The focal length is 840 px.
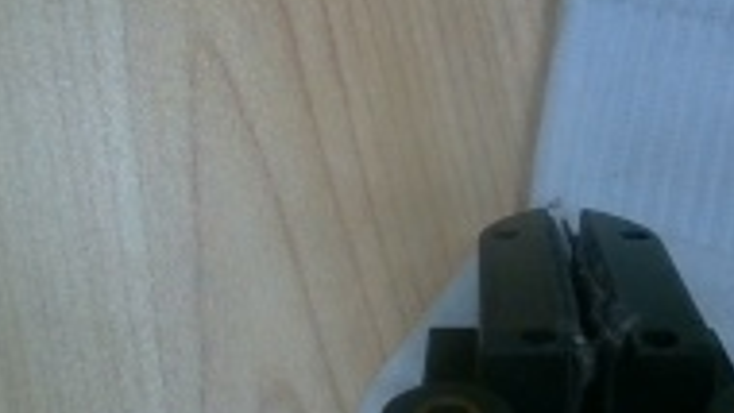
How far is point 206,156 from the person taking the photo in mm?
122

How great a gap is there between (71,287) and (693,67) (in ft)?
0.306

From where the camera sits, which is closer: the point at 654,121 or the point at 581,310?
the point at 581,310

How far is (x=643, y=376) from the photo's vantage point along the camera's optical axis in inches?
2.80

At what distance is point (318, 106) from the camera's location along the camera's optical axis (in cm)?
12.3

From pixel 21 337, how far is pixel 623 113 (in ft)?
0.294

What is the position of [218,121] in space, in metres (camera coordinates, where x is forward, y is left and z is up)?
(0.123, 0.020, 0.012)

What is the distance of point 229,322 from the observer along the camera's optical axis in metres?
0.119

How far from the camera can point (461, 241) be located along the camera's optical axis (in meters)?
0.119

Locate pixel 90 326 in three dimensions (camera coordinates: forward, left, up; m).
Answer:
(0.120, 0.037, -0.017)

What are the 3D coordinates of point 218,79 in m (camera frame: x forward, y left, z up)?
(0.124, 0.021, 0.018)

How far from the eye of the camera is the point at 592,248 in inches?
3.58

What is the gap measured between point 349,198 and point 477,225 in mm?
19

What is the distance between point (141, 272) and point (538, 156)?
5.8cm

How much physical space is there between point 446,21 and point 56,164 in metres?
0.059

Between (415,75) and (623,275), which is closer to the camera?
(623,275)

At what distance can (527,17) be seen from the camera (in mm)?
123

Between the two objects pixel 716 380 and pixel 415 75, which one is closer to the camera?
pixel 716 380

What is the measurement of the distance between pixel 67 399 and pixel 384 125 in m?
0.057

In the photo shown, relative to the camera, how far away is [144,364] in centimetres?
11.9

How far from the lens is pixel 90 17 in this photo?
0.414 ft
